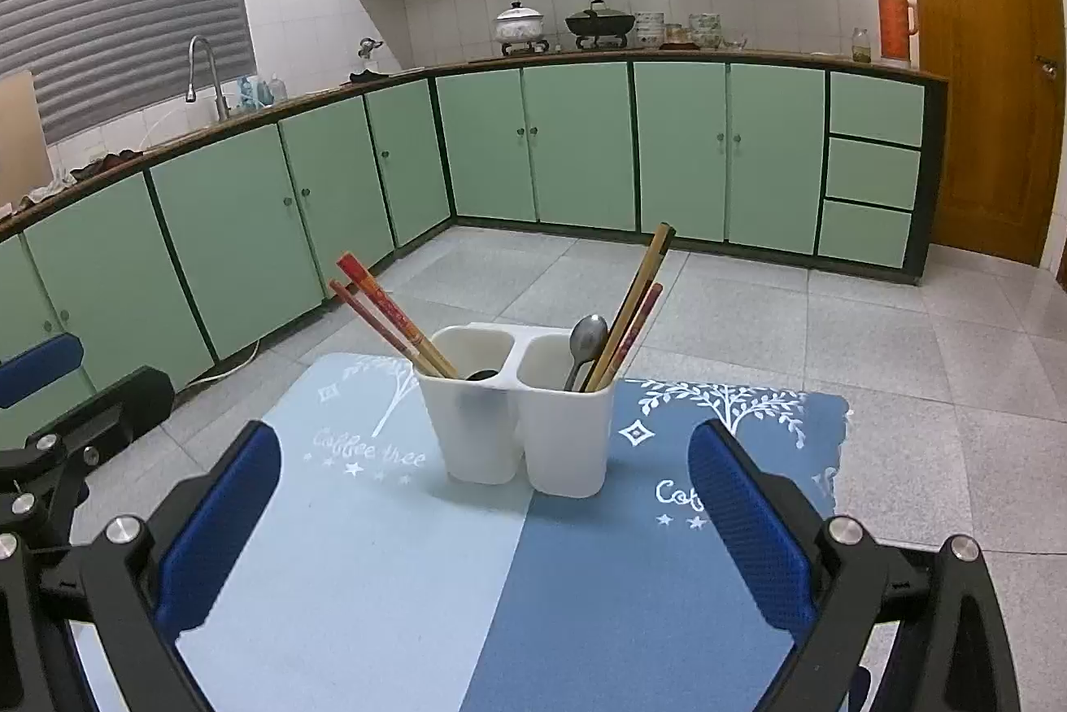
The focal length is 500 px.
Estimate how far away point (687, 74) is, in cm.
155.7
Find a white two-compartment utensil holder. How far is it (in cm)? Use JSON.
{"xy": [508, 415], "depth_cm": 37.0}
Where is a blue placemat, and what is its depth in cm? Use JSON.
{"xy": [409, 639], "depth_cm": 28.8}
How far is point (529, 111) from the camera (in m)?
1.981
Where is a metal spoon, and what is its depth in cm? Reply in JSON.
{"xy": [590, 334], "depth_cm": 38.0}
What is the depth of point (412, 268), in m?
2.100
